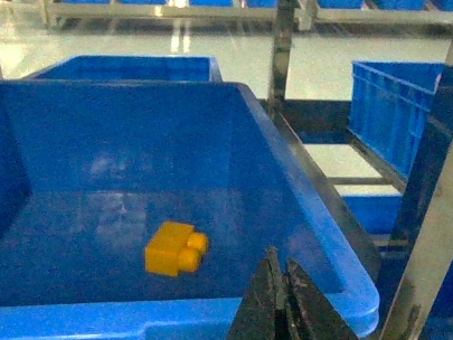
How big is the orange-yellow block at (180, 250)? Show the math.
Actual span ≈ 6.3 cm
Opposite edges: (149, 245), (203, 254)
Span in the image = √((203 - 149)² + (254 - 245)²) = 55 px
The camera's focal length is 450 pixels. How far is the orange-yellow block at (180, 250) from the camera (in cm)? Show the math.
Distance = focal length · actual span / span in the image = 450 · 6.3 / 55 = 51.5 cm
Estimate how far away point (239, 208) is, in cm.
57.7
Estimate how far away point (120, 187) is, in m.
0.69
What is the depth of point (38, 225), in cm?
60.2
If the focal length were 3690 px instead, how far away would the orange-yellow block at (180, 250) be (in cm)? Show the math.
Distance = focal length · actual span / span in the image = 3690 · 6.3 / 55 = 422.7 cm
